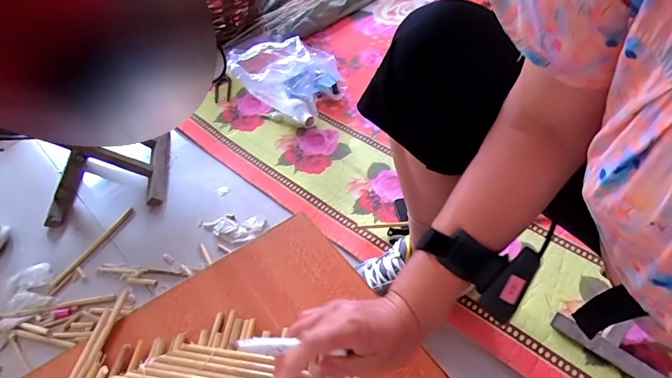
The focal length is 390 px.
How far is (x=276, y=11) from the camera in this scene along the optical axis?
133.6 centimetres

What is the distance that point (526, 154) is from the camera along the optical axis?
338 mm

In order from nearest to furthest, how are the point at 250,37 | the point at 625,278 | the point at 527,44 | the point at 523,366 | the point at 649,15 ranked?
1. the point at 649,15
2. the point at 527,44
3. the point at 625,278
4. the point at 523,366
5. the point at 250,37

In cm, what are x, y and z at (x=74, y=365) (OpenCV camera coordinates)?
(-28.1, 19.0, 42.3)

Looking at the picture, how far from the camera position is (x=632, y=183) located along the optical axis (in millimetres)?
241

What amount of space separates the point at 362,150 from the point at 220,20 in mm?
614

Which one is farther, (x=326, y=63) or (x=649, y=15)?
(x=326, y=63)

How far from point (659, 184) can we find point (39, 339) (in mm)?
881

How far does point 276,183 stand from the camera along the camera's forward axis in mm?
883

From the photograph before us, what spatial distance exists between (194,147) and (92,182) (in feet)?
0.76

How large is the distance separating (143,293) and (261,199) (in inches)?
11.74

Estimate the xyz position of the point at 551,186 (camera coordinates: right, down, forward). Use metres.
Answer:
(0.189, -0.002, 0.346)

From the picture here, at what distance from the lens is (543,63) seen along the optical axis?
267 millimetres

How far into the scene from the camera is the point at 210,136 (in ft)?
3.12

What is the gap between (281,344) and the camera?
33.1 cm

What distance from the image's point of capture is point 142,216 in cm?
84.5

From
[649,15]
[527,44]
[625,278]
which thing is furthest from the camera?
[625,278]

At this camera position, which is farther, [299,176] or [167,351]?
[299,176]

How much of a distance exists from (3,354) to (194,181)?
0.45 m

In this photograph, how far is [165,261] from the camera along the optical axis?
2.575ft

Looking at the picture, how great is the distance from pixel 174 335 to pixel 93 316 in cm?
36.1

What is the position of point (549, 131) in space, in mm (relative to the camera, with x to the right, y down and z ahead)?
(175, -47, 323)

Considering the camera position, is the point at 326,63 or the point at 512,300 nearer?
the point at 512,300
